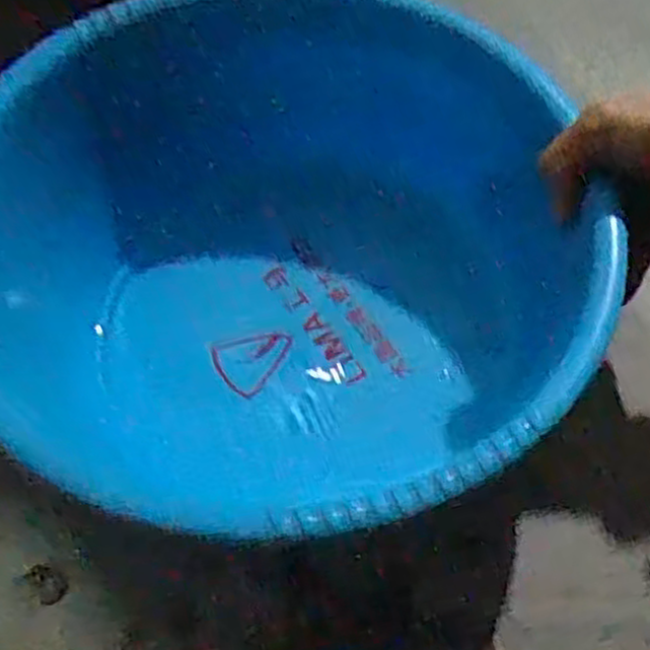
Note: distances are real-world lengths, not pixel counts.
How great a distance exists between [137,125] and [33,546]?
250 mm

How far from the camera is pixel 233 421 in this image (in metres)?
0.481

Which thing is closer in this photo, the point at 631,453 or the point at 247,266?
the point at 631,453

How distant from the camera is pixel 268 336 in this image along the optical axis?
19.59 inches

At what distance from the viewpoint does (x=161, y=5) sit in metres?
0.480

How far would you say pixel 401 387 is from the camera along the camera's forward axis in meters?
0.474

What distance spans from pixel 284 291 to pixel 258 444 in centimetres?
9.9

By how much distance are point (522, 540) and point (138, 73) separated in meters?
0.345

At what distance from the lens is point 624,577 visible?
415 mm

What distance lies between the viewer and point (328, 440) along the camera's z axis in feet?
1.523

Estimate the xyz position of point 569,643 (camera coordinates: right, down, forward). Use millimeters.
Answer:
(131, 172, 400)

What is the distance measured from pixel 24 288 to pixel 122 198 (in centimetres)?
8.2

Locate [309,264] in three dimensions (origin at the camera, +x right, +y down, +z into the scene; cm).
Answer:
(-0.7, -3.6, 52.3)

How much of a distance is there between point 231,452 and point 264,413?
0.030 metres

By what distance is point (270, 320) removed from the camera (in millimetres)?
503

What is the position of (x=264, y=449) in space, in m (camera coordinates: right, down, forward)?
(-0.034, 0.073, 0.466)

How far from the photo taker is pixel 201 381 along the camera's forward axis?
1.616ft

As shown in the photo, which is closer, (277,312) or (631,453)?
(631,453)

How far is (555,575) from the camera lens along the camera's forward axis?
420 millimetres

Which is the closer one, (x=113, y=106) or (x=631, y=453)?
(x=631, y=453)

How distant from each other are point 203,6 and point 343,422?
0.243 metres
